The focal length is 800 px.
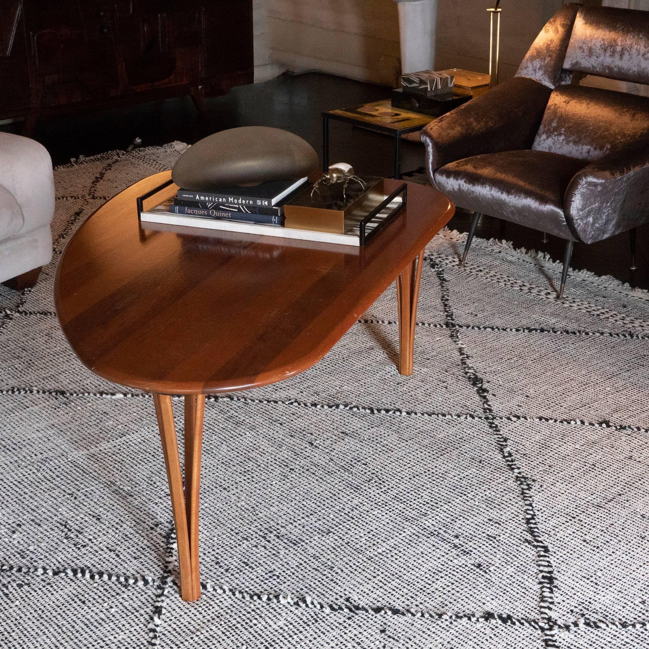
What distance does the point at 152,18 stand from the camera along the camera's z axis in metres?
4.34

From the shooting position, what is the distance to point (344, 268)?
155 cm

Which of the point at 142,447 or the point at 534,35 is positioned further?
the point at 534,35

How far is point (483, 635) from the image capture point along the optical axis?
134cm

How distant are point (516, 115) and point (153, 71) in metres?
2.42

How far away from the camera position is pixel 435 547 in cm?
153

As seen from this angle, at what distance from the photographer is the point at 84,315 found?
4.54 feet

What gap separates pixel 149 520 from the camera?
1.60m

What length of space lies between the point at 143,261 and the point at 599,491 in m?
1.06

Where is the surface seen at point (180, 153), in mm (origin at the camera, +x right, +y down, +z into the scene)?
(-722, -862, 4000)

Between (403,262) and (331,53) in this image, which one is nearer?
(403,262)

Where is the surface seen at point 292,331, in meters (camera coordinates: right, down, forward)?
(-0.05, 0.01, 1.31)

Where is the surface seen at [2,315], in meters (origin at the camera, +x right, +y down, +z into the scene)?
(-0.98, -0.03, 2.42)

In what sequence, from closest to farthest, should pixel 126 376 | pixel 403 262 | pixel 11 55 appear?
pixel 126 376 → pixel 403 262 → pixel 11 55

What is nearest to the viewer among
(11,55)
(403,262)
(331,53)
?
(403,262)

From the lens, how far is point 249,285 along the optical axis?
1.49m

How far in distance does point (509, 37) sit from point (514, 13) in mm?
134

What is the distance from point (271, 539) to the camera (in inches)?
61.0

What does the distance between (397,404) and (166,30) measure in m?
3.23

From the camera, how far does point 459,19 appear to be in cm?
471

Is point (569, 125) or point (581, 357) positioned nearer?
point (581, 357)

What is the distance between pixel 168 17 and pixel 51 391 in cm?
300

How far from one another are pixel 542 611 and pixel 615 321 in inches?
47.1
